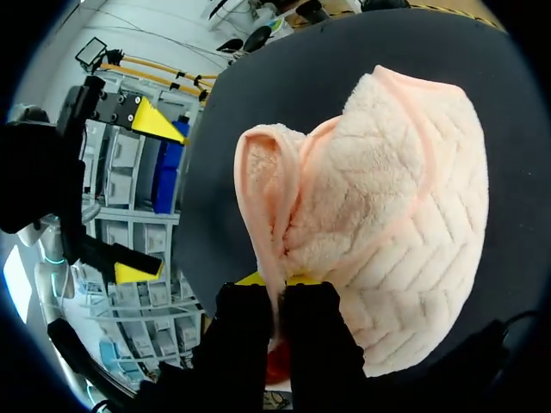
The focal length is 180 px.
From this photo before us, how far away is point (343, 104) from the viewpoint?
179mm

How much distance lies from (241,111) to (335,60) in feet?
0.698

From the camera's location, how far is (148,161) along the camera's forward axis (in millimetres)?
1489

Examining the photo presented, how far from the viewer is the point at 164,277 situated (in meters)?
1.650

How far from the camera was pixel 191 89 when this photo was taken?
1293mm

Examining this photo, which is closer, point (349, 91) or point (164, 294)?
point (349, 91)

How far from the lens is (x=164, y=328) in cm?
169.3

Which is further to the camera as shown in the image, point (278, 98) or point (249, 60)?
point (249, 60)

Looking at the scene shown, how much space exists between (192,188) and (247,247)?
0.992 ft

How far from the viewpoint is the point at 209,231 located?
1.233ft

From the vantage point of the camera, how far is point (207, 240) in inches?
14.94

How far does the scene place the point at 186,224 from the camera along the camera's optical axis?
1.631ft

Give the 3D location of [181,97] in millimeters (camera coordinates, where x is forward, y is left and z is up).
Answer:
(1442, 1028, 1118)

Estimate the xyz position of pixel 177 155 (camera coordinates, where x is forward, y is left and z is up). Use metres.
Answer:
(1.345, 0.879, 0.427)

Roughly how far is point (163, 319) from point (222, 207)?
2.460m

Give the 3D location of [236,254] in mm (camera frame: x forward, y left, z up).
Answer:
(301, 76, -86)

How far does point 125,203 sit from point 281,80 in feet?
5.303

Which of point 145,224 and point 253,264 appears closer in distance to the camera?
point 253,264

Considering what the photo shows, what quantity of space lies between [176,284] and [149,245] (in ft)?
2.601

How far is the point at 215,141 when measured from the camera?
0.395m

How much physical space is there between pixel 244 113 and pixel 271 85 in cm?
7.9

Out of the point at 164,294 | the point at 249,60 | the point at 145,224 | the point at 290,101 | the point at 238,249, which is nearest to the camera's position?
the point at 290,101

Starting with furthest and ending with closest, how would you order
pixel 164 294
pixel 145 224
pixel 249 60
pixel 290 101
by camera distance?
pixel 164 294 > pixel 145 224 > pixel 249 60 > pixel 290 101
